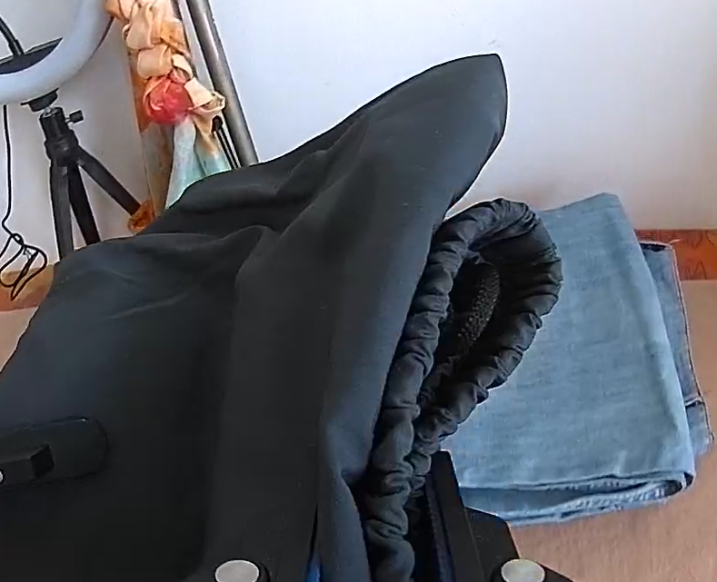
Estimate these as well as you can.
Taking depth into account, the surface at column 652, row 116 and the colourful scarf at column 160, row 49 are 39.3 cm apart.
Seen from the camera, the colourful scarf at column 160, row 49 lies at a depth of 33.5 cm.
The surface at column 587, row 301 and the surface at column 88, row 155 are 44.5 cm apart.
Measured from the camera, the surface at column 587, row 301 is 35.6 cm away.
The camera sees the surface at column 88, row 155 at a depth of 47.1 cm.
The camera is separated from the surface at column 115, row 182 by 49.8 cm.
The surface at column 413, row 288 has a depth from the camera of 11.4 cm.
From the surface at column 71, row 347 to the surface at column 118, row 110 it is 35.4 cm.
